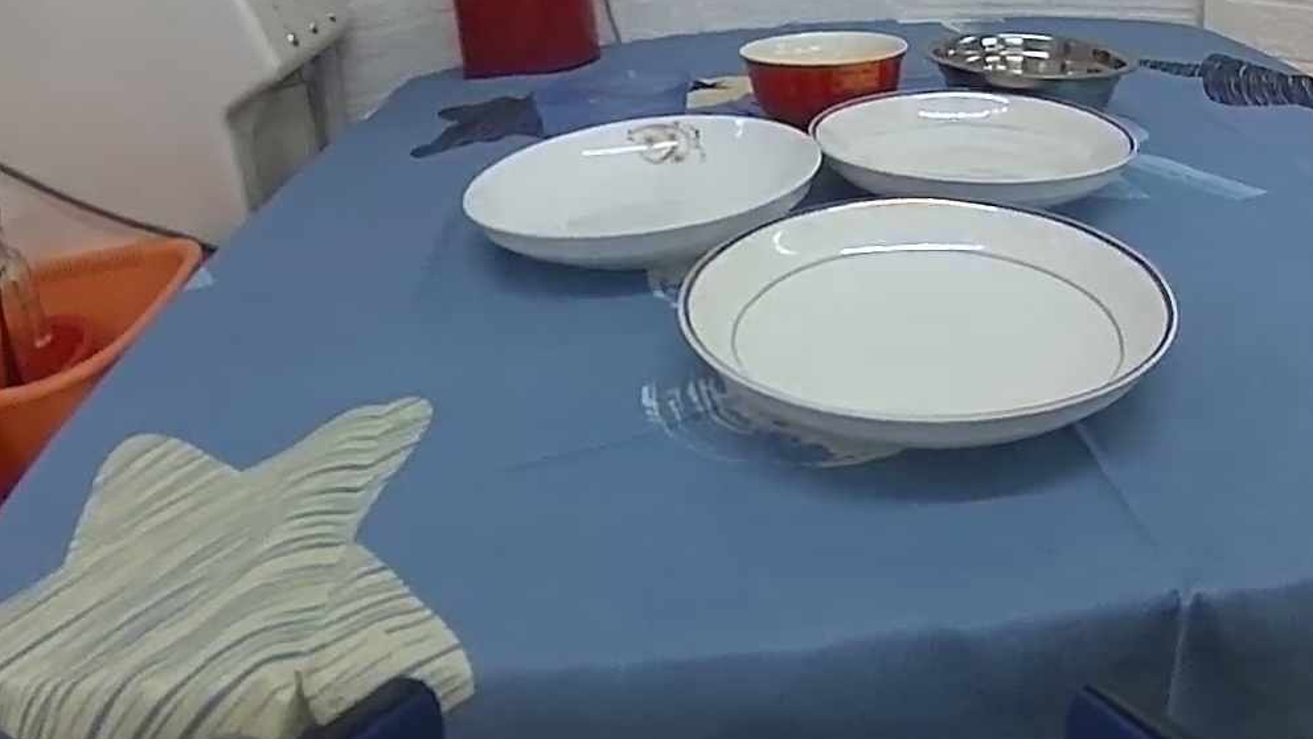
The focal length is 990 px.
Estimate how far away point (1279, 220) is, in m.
0.480
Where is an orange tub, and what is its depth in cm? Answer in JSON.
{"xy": [41, 356], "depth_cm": 70.5}
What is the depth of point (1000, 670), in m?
0.254
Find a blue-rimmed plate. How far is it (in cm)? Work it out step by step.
Location: (927, 320)
Edges: (680, 323), (1177, 323)
Span in pixels = 1177 - 680 = 497 px
Real span: about 17.7 cm
Distance = focal length * real span / span in pixels = 990 * 17.7 / 497 = 35.3 cm
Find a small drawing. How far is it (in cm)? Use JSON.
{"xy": [671, 144], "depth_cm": 55.5}
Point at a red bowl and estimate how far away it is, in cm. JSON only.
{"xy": [827, 70], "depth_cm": 56.6}
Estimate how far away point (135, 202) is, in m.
0.775
